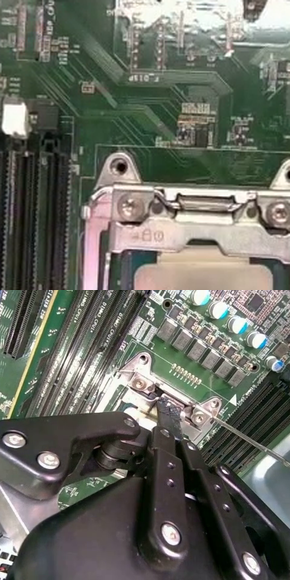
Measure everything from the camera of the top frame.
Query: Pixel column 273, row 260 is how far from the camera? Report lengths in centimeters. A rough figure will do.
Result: The depth is 16 centimeters.
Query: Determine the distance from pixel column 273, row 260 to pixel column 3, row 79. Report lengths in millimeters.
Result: About 104 millimeters apart.
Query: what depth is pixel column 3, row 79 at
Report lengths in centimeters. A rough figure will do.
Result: The depth is 17 centimeters.
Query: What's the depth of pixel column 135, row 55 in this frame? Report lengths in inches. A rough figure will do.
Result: 7 inches from the camera.
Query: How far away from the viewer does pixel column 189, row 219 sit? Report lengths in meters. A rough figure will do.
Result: The depth is 0.16 meters.
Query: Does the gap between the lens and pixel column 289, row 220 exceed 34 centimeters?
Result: No.
